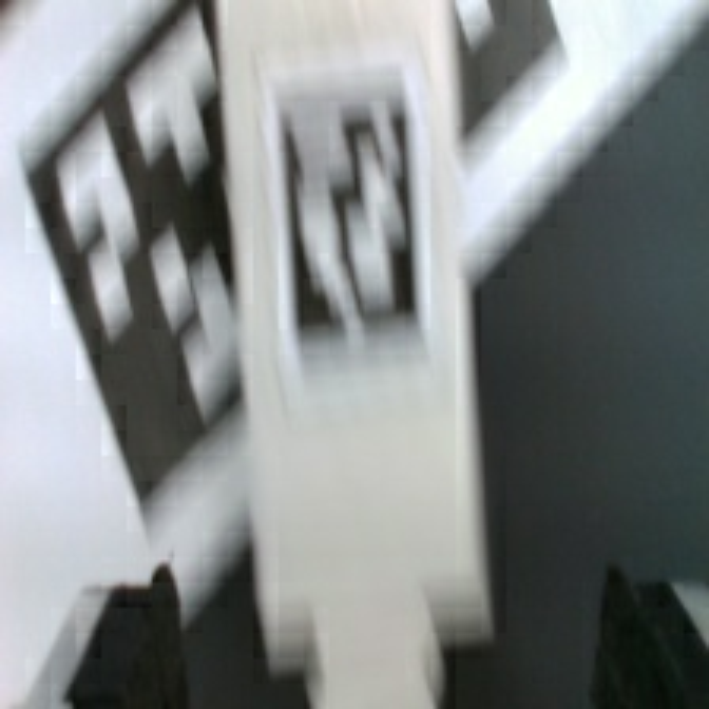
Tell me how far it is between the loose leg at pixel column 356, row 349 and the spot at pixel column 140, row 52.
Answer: ~6.5 centimeters
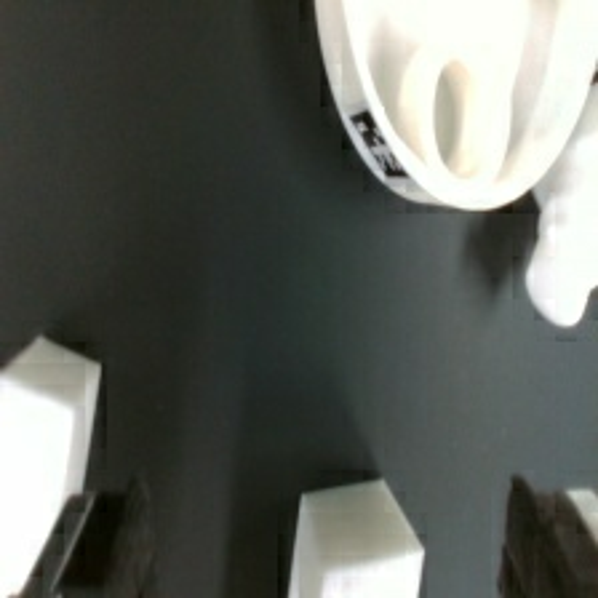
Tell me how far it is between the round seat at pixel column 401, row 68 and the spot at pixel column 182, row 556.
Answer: ~13.4 centimeters
